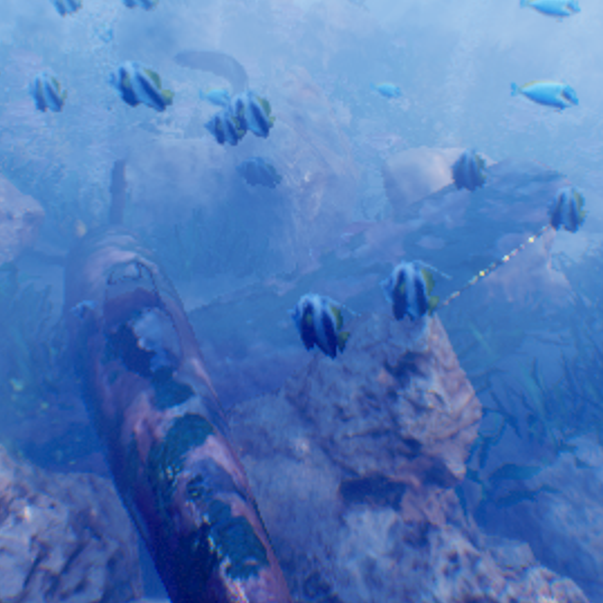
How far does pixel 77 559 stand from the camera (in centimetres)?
619

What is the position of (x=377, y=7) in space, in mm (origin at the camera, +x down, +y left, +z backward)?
(-13754, -3553, -31521)

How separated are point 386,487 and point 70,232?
7663mm

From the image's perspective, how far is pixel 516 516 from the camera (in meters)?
8.73

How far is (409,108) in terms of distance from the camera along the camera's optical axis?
2052 cm

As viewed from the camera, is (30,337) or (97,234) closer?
(30,337)

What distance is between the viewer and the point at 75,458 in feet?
25.5

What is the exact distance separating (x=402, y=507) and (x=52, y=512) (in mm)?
3185

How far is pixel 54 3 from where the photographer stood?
391 inches

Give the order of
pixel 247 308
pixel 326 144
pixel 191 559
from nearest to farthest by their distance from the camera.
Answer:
pixel 191 559
pixel 247 308
pixel 326 144

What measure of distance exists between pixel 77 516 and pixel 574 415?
6.11 m

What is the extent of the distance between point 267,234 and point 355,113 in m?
8.47

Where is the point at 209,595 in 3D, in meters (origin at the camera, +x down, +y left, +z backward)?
(1.66, 0.56, -4.65)

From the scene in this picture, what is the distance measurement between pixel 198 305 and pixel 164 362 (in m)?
3.96

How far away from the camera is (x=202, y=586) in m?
4.74

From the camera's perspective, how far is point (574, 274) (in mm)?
13801

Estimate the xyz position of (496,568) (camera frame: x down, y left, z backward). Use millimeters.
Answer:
(2022, -1535, -6295)

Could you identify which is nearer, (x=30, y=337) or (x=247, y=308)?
(x=30, y=337)

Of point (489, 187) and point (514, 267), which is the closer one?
point (489, 187)

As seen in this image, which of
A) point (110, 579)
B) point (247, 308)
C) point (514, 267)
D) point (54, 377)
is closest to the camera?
point (110, 579)

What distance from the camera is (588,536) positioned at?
828cm

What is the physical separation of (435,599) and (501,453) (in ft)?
11.8

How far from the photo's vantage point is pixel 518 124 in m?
20.2
